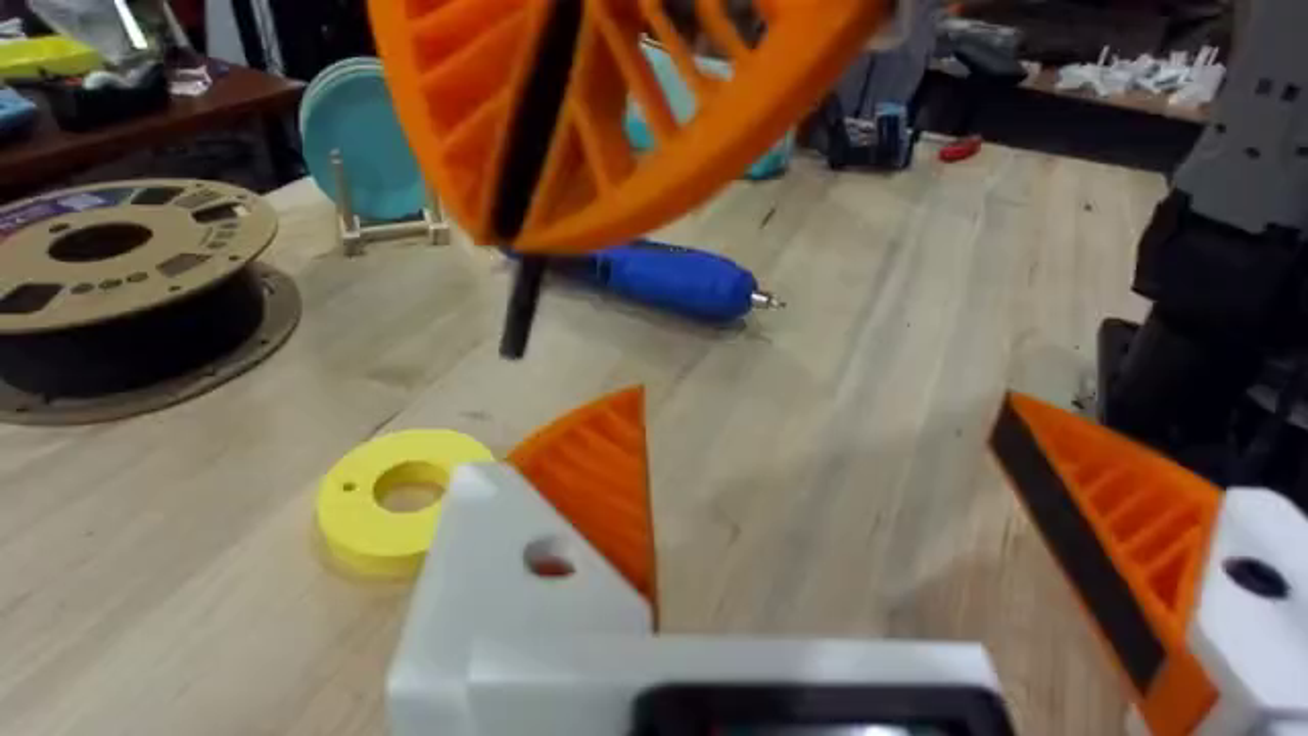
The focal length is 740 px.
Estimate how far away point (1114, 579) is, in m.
0.174
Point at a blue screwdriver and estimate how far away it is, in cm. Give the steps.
Pixel: (679, 279)
Edge pixels: (660, 307), (675, 246)
Span in pixels = sqrt((675 - 660)**2 + (307 - 246)**2) = 63 px
Physical span ~ 4.5 cm
Distance = focal length * physical span / span in pixels = 740 * 4.5 / 63 = 52.9 cm
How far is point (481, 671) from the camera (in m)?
0.107
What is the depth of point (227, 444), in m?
0.413
